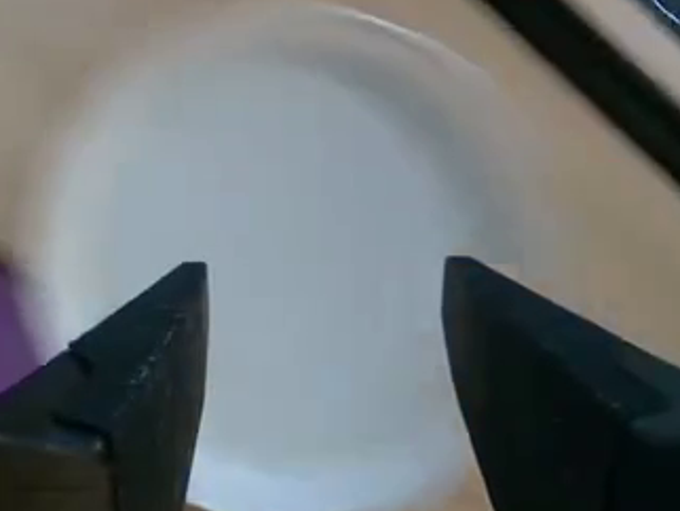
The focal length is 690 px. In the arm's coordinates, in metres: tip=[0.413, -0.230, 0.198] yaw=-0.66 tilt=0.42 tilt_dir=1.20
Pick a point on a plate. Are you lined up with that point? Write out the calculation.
Plate: pixel (281, 214)
Going straight down, the gripper lands at: (341, 238)
Gap right in the image: about -0.022 m
Gap up in the image: about 0.009 m
Image right, in the arm's axes = (cos(yaw), sin(yaw)) = (cos(-0.66), sin(-0.66)) = (0.790, -0.613)
Image up, in the arm's axes = (-sin(yaw), cos(yaw)) = (0.613, 0.790)
Move = gap right * image right + gap up * image up = -0.022 * (0.790, -0.613) + 0.009 * (0.613, 0.790) = (-0.012, 0.021) m
New position = tip + move = (0.413, -0.230) + (-0.012, 0.021) = (0.401, -0.209) m
Length of the move = sqrt((-0.012)^2 + 0.021^2) = 0.024 m
Lined up (within 0.02 m)? 0.024 >= 0.02, so no
